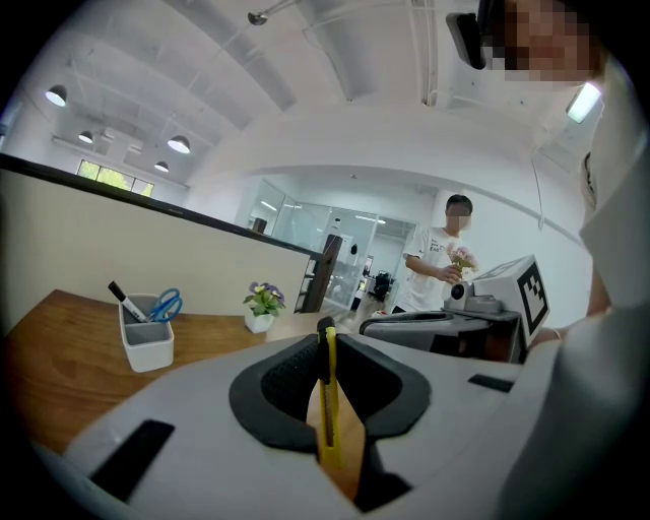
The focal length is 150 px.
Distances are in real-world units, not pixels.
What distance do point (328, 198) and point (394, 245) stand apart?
214.3cm

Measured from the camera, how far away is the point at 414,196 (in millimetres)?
3053

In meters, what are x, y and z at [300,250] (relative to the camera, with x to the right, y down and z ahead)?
(-0.170, -0.053, 1.031)

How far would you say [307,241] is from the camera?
13.109 feet

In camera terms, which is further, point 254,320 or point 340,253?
point 340,253

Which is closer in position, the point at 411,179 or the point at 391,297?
the point at 411,179

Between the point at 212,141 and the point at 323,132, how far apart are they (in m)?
3.43

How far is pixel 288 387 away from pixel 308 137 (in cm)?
274.5

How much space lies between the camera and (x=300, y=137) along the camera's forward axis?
2.07 m

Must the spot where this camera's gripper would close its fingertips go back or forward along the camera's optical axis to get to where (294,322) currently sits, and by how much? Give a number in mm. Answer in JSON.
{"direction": "forward", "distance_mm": 440}

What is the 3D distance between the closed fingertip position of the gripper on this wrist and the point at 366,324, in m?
0.03

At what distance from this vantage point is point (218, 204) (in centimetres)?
294.3

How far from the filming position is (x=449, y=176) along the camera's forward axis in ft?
3.89

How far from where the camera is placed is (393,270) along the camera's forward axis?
3.87 metres

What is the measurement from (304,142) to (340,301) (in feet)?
10.92

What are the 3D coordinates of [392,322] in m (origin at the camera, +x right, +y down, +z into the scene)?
(0.056, 0.054, 0.116)

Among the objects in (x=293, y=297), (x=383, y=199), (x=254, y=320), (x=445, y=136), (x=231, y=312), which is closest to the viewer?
(x=254, y=320)

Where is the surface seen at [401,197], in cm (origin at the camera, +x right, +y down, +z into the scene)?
(175.1, -139.0, 315.9)

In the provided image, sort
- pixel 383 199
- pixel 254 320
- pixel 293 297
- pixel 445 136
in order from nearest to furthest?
pixel 254 320
pixel 293 297
pixel 445 136
pixel 383 199

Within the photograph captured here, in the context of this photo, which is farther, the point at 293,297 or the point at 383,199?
the point at 383,199

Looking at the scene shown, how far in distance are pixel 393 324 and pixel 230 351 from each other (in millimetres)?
362

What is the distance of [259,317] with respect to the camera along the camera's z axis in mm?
387

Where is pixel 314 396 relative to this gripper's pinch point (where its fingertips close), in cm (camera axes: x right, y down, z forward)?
(-2.9, 22.4, 13.4)

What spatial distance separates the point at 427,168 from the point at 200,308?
2.07 meters

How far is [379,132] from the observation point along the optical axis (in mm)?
1552

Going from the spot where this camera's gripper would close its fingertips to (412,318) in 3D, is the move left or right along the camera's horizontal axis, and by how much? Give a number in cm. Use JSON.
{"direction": "right", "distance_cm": 7.5}

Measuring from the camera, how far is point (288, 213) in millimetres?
4087
